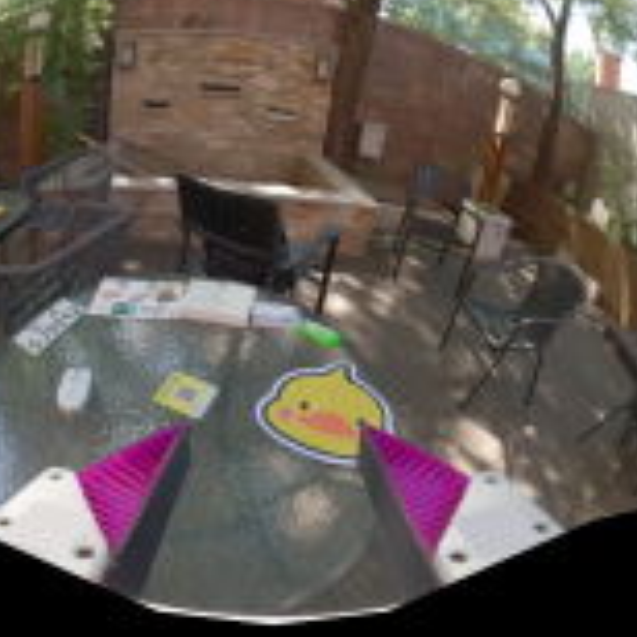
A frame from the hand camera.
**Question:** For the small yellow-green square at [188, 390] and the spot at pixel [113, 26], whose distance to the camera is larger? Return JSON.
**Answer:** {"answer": "spot at pixel [113, 26]"}

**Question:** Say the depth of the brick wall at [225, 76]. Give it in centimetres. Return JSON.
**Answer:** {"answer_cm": 329.2}

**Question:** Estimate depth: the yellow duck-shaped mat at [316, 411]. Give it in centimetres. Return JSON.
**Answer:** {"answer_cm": 62.2}

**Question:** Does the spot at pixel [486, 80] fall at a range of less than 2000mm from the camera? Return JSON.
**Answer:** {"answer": false}

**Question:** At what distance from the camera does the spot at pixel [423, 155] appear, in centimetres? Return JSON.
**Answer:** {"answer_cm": 465.6}

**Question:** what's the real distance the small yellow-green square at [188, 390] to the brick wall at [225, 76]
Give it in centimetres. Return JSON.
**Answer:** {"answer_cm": 398.4}

